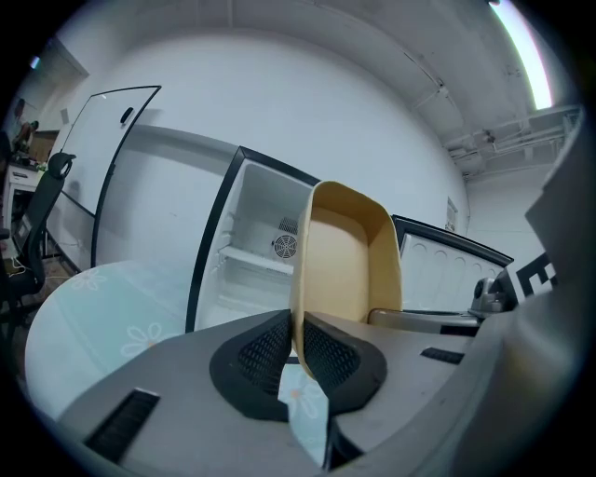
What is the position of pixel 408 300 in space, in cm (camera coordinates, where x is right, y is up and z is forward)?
(26.5, -15.1, 27.3)

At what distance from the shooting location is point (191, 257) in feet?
2.50

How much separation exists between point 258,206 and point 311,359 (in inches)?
17.88

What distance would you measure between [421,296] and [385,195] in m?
0.90

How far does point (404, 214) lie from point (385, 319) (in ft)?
4.03

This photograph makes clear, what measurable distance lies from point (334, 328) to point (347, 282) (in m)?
0.08

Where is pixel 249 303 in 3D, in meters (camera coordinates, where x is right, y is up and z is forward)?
(-0.179, -0.235, 0.466)

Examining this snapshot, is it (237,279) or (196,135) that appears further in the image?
(196,135)

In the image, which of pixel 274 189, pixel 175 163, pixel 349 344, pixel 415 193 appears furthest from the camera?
pixel 415 193

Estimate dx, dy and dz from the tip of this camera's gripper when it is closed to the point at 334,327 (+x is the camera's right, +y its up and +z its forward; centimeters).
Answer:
(1.4, -0.1, -3.4)

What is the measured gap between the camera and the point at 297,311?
0.324 ft

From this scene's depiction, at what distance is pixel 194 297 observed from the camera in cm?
23.6

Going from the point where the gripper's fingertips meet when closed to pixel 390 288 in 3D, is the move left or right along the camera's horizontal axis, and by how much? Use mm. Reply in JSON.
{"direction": "right", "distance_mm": 99}

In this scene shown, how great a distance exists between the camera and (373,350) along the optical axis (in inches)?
1.90

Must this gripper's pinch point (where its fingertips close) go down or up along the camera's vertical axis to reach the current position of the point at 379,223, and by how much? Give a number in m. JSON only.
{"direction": "up", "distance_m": 0.072}

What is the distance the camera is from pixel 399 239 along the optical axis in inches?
11.78

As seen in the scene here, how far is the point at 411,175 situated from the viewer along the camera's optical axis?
102.1 cm

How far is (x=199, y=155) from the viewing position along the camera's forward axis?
0.74 m

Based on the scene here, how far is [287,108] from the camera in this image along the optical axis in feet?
2.38

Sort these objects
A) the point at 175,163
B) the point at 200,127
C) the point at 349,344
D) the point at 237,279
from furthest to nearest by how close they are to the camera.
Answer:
the point at 175,163 > the point at 200,127 > the point at 237,279 > the point at 349,344

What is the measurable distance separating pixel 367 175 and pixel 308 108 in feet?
2.06

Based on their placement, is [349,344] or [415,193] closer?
[349,344]

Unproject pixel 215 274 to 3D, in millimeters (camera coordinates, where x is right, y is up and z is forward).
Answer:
(-205, -89, 312)

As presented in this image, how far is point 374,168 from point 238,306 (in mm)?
1184

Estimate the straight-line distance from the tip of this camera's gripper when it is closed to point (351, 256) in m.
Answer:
0.08

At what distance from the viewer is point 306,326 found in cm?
9.0

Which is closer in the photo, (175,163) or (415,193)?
(175,163)
